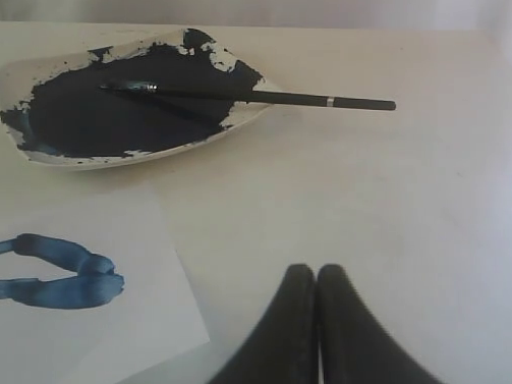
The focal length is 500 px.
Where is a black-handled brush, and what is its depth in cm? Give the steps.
Location: (129, 87)
Opposite edges: (101, 84), (395, 107)
Apparent size = √((395 − 101)² + (107 − 84)²) = 295 px
Real size ≈ 31.5 cm
Depth = focal length × real size / apparent size = 500 × 31.5 / 295 = 53.4 cm
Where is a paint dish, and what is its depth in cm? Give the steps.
Location: (64, 122)
Opposite edges: (4, 125), (262, 76)
Apparent size = √((262 − 4)² + (125 − 76)²) = 263 px
Real size ≈ 24.8 cm
Depth = focal length × real size / apparent size = 500 × 24.8 / 263 = 47.1 cm
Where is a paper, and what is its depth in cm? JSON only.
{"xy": [70, 336], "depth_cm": 29.5}
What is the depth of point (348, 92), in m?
0.567
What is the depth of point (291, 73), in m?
0.602
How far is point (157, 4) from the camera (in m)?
0.789
